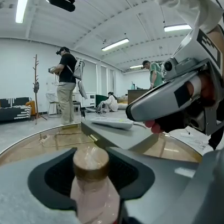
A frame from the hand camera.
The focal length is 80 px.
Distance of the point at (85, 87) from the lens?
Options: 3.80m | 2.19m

3.80m

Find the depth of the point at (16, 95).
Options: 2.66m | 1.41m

1.41m

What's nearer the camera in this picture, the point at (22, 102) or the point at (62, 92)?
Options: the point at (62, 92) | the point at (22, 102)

the point at (62, 92)

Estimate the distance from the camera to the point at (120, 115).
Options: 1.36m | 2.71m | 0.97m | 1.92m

2.71m

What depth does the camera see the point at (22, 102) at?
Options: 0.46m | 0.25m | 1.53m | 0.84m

1.53m

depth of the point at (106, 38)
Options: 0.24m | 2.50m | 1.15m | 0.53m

2.50m

